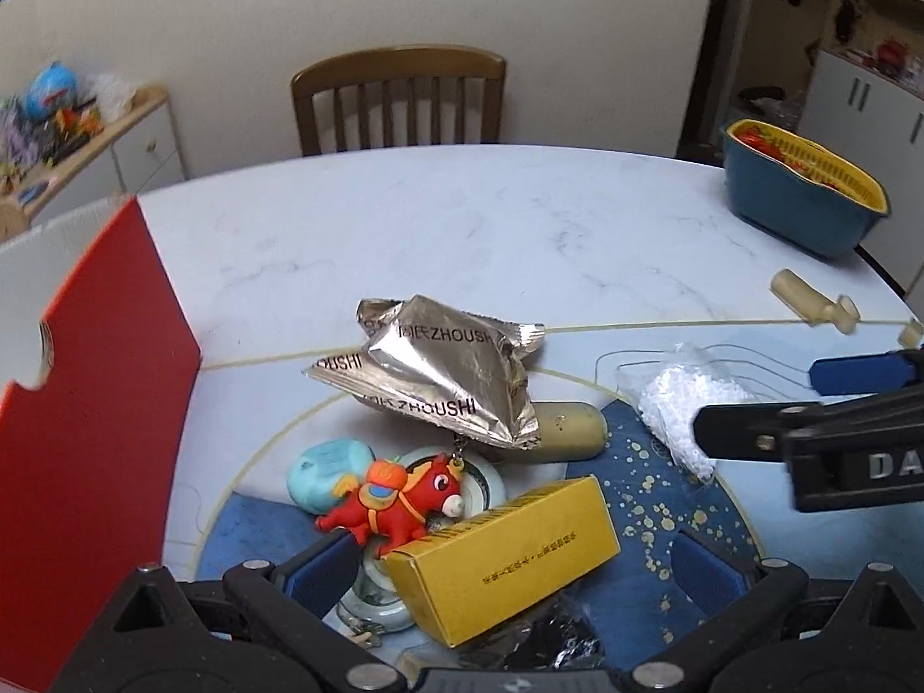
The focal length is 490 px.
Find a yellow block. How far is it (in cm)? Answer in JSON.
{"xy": [479, 572], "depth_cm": 13.8}
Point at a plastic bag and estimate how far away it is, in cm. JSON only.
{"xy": [668, 392], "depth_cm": 22.1}
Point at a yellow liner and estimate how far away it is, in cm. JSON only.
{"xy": [823, 166], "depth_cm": 40.5}
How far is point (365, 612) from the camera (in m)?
0.153
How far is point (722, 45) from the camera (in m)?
2.072
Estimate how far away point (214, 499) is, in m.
0.190
